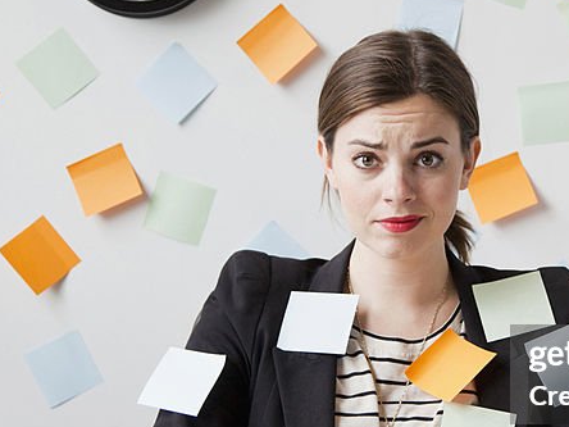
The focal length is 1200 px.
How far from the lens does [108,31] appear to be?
210cm

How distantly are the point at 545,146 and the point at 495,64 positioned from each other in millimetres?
163

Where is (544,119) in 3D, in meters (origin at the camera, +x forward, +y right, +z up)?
(2.00, 0.44, 0.16)

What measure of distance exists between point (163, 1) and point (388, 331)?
0.75 meters

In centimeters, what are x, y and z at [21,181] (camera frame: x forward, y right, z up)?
(212, -45, 6)

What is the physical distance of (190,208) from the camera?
2086 millimetres

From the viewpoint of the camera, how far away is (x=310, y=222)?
6.79 feet

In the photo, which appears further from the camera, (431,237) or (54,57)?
(54,57)

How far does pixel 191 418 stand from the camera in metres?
1.53

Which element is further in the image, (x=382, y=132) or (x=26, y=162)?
(x=26, y=162)

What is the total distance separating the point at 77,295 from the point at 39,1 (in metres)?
0.51

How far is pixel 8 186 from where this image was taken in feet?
6.97

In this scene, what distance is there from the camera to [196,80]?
208cm

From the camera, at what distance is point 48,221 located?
6.94 ft

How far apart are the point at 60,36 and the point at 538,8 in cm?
82

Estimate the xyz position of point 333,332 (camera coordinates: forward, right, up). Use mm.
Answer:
(1574, 65, -157)

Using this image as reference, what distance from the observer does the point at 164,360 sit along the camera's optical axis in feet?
5.19

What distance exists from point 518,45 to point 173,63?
590mm

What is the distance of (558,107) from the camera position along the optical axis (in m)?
1.99

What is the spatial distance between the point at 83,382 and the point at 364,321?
0.69 meters

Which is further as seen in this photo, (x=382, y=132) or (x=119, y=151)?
(x=119, y=151)
